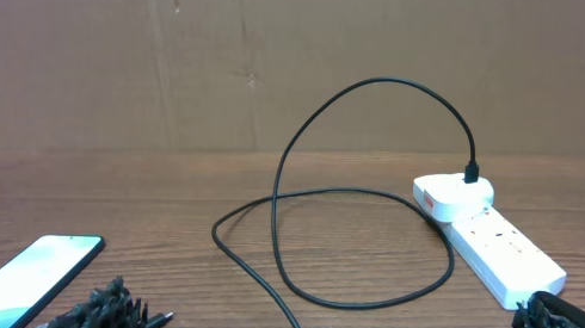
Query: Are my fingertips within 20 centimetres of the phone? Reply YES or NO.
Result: NO
